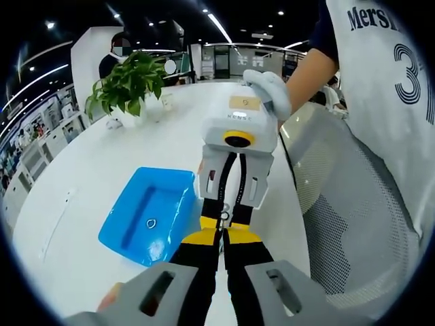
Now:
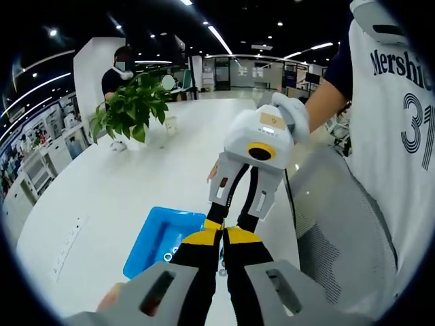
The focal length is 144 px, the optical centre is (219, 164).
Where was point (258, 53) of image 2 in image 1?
[258, 42]
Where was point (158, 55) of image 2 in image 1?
[156, 43]
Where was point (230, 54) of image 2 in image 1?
[229, 43]
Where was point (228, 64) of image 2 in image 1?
[228, 53]
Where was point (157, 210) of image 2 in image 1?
[142, 171]
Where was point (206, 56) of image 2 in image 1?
[206, 44]
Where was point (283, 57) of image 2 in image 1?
[284, 47]
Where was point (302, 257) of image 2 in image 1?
[306, 231]
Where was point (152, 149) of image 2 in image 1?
[147, 124]
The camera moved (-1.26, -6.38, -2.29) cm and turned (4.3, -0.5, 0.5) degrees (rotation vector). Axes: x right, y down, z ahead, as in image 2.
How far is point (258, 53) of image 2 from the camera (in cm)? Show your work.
Same point in image 1: (258, 42)
Lens distortion: too large to triangulate
Depth ≈ 442.8 cm
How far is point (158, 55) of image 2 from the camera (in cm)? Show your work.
Same point in image 1: (156, 43)
Lens distortion: too large to triangulate
Depth ≈ 424.2 cm
